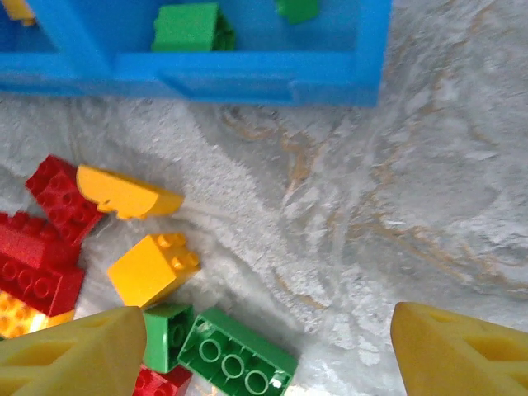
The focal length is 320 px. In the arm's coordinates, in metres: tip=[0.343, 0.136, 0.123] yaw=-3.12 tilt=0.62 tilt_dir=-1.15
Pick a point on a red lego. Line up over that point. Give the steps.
Red lego: at (74, 214)
Going straight down, the gripper lands at: (314, 276)
Offset right in the picture ≈ -0.159 m
Offset up in the picture ≈ 0.041 m
Picture right, in the arm's axes = (cos(yaw), sin(yaw)) = (cos(-3.12), sin(-3.12)) = (-1.000, -0.022)
Picture up, in the arm's axes = (-sin(yaw), cos(yaw)) = (0.022, -1.000)
Move = offset right * picture right + offset up * picture up = -0.159 * (-1.000, -0.022) + 0.041 * (0.022, -1.000) = (0.160, -0.038) m
Target = tip + move = (0.343, 0.136) + (0.160, -0.038) = (0.503, 0.098) m
Length of the move = sqrt(0.160^2 + (-0.038)^2) = 0.164 m
Lined up before the move (within 0.02 m)? 0.164 >= 0.02, so no
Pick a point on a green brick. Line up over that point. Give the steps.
Green brick: at (167, 321)
Going straight down, the gripper lands at: (314, 276)
Offset right in the picture ≈ -0.084 m
Offset up in the picture ≈ -0.024 m
Picture right, in the arm's axes = (cos(yaw), sin(yaw)) = (cos(-3.12), sin(-3.12)) = (-1.000, -0.022)
Picture up, in the arm's axes = (-sin(yaw), cos(yaw)) = (0.022, -1.000)
Move = offset right * picture right + offset up * picture up = -0.084 * (-1.000, -0.022) + (-0.024) * (0.022, -1.000) = (0.083, 0.026) m
Target = tip + move = (0.343, 0.136) + (0.083, 0.026) = (0.426, 0.162) m
Length of the move = sqrt(0.083^2 + 0.026^2) = 0.087 m
Lined up before the move (within 0.02 m)? 0.087 >= 0.02, so no
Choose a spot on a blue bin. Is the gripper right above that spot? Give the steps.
Blue bin: at (87, 47)
Going straight down, the gripper lands at: (314, 276)
Offset right in the picture ≈ -0.102 m
Offset up in the picture ≈ 0.122 m
Picture right, in the arm's axes = (cos(yaw), sin(yaw)) = (cos(-3.12), sin(-3.12)) = (-1.000, -0.022)
Picture up, in the arm's axes = (-sin(yaw), cos(yaw)) = (0.022, -1.000)
Move = offset right * picture right + offset up * picture up = -0.102 * (-1.000, -0.022) + 0.122 * (0.022, -1.000) = (0.105, -0.120) m
Target = tip + move = (0.343, 0.136) + (0.105, -0.120) = (0.448, 0.016) m
Length of the move = sqrt(0.105^2 + (-0.120)^2) = 0.159 m
Lined up (within 0.02 m)? 0.159 >= 0.02, so no
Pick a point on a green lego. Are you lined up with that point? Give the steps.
Green lego: at (187, 28)
Going straight down, the gripper lands at: (314, 276)
Offset right in the picture ≈ -0.064 m
Offset up in the picture ≈ 0.146 m
Picture right, in the arm's axes = (cos(yaw), sin(yaw)) = (cos(-3.12), sin(-3.12)) = (-1.000, -0.022)
Picture up, in the arm's axes = (-sin(yaw), cos(yaw)) = (0.022, -1.000)
Move = offset right * picture right + offset up * picture up = -0.064 * (-1.000, -0.022) + 0.146 * (0.022, -1.000) = (0.067, -0.145) m
Target = tip + move = (0.343, 0.136) + (0.067, -0.145) = (0.410, -0.009) m
Length of the move = sqrt(0.067^2 + (-0.145)^2) = 0.160 m
Lined up (within 0.02 m)? 0.160 >= 0.02, so no
